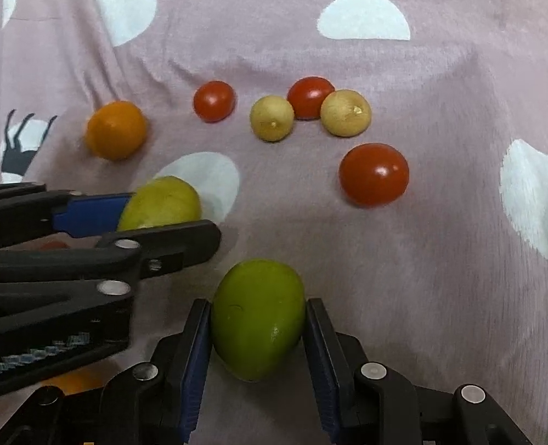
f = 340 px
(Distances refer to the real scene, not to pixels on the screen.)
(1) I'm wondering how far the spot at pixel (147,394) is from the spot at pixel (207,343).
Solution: 3.3 cm
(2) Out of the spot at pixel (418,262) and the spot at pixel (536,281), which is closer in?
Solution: the spot at pixel (536,281)
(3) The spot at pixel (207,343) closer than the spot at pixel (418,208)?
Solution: yes
